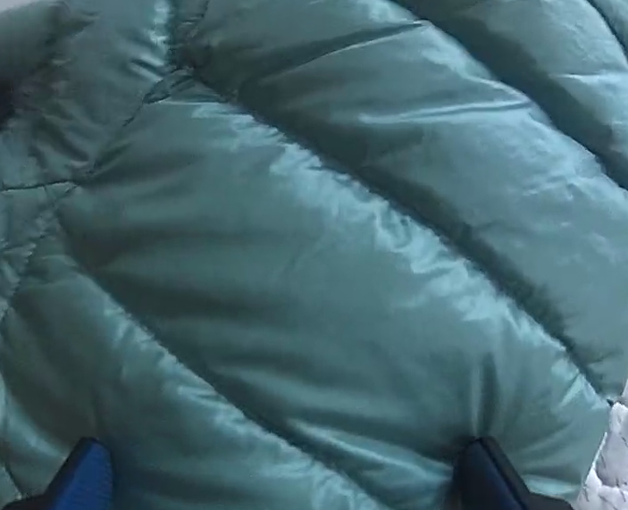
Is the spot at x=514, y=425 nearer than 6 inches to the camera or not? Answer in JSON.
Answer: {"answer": true}
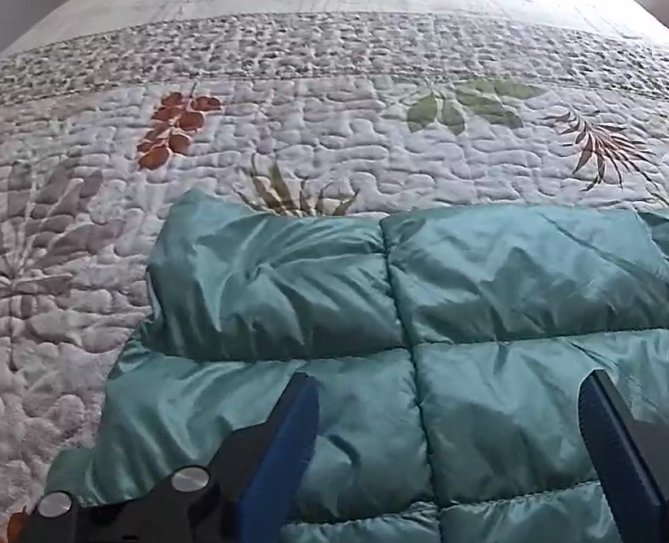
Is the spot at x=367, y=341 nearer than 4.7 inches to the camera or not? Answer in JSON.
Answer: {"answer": false}
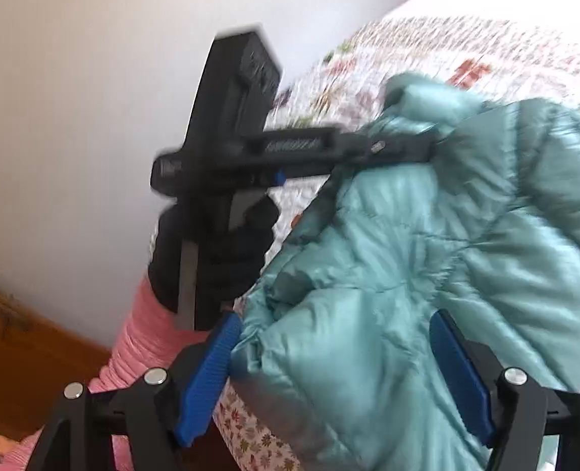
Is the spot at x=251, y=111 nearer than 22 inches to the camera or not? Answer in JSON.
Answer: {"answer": true}
